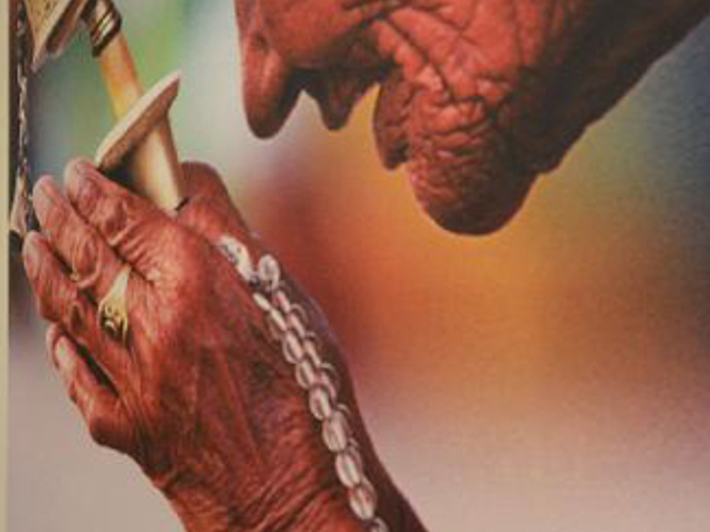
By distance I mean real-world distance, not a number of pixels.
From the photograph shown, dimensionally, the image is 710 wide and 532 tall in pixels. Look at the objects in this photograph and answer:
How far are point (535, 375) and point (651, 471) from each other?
2.4 inches

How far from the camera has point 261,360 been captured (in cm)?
59

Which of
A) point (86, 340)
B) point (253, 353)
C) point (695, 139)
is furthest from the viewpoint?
point (86, 340)

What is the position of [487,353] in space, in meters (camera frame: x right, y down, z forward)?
(0.05, 0.04, 0.47)

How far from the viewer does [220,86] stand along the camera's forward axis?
2.02ft

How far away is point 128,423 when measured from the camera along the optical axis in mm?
710

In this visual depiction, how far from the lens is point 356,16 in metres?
0.52

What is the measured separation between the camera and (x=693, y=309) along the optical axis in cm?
39

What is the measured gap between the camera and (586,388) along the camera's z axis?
43 centimetres

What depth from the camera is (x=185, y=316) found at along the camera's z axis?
0.65 meters

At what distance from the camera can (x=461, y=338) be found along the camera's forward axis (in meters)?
0.48

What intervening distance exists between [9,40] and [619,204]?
2.17 feet

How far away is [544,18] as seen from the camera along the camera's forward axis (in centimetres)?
43

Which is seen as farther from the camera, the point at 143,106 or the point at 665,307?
the point at 143,106

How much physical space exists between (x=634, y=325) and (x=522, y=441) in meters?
0.07

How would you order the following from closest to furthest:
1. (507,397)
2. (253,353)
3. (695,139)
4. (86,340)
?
(695,139) → (507,397) → (253,353) → (86,340)

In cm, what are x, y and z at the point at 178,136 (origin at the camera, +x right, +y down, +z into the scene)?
(-12, -8, 66)

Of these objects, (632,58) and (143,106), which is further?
(143,106)

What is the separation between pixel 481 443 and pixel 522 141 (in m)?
0.13

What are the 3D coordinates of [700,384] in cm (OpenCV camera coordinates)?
(12, 4, 39)

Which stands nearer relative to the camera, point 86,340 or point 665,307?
point 665,307

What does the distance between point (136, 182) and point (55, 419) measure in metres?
0.23

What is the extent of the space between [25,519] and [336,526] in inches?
17.2
